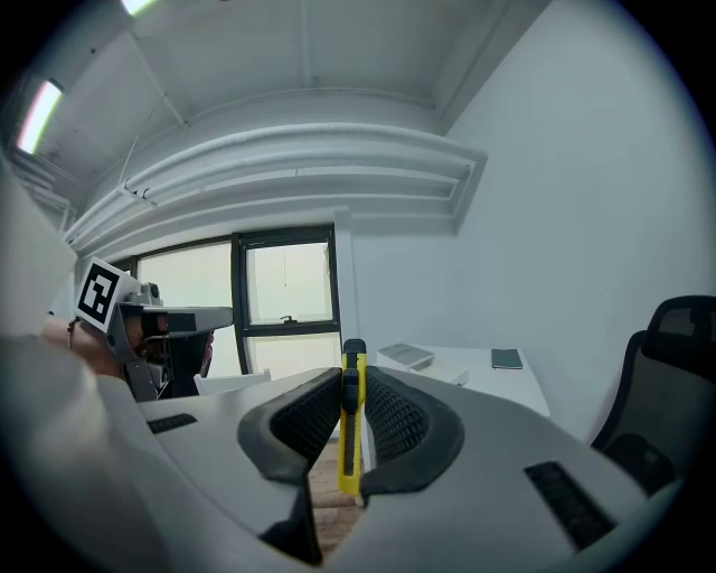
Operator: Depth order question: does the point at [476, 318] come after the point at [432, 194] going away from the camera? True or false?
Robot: false
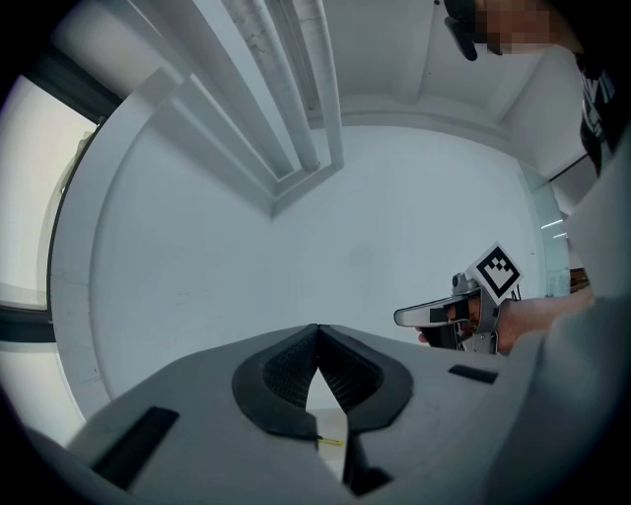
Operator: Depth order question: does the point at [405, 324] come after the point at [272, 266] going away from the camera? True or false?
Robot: false
